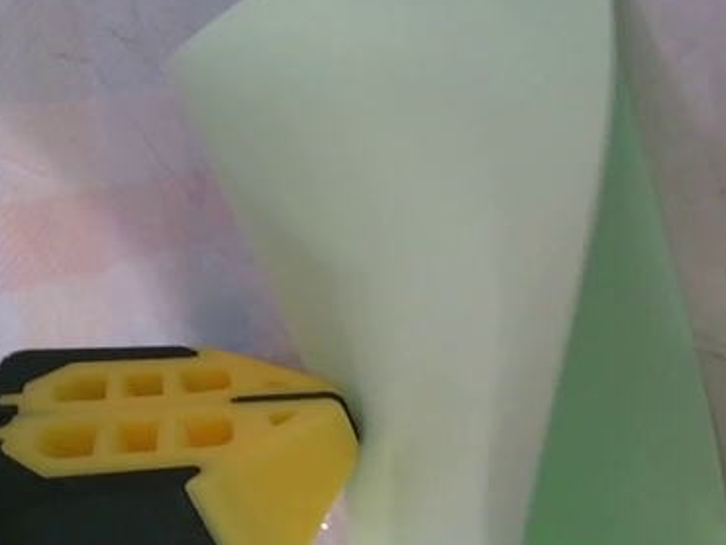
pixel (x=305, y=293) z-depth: 167 mm
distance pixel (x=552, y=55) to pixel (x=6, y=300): 360 mm
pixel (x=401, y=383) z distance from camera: 147 mm
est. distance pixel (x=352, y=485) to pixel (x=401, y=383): 38 mm
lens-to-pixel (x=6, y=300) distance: 396 mm
